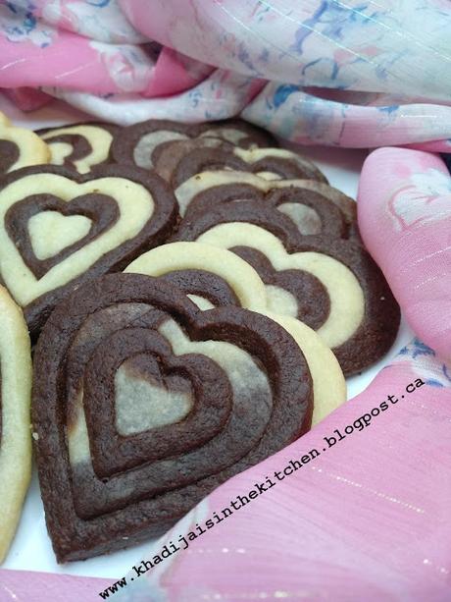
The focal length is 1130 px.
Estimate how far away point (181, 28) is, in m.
0.328
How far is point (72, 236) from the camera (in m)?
0.293
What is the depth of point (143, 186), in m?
0.302
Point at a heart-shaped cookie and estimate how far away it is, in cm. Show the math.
Location: (175, 366)
Endpoints: (42, 488), (274, 321)
Apparent size = sqrt((274 - 42)^2 + (488 - 321)^2) = 286 px
Real size ≈ 6.3 cm
Depth = focal length * real size / apparent size = 1130 * 6.3 / 286 = 24.9 cm
